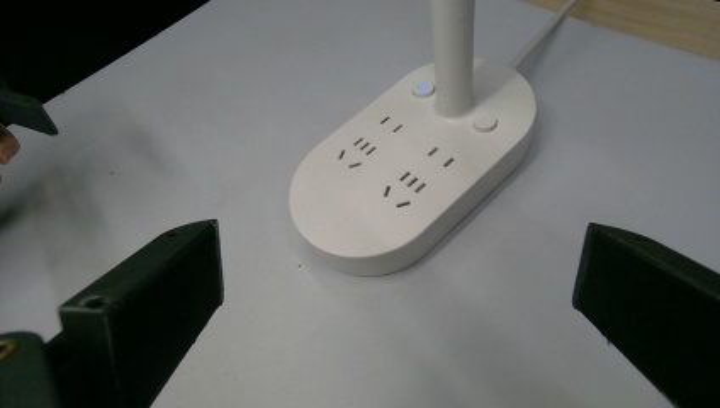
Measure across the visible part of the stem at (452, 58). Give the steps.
True size: about 2.1 cm
Opposite edges: (435, 58), (472, 58)
Size in the image = 472 - 435 = 37 px
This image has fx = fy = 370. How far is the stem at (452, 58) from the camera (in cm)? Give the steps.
Distance from the camera = focal length * true size / size in the image = 370 * 2.1 / 37 = 21.0 cm
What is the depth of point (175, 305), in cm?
7.0
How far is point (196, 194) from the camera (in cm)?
29.7
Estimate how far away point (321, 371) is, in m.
0.203
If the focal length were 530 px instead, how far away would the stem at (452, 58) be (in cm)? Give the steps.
Distance from the camera = focal length * true size / size in the image = 530 * 2.1 / 37 = 30.1 cm
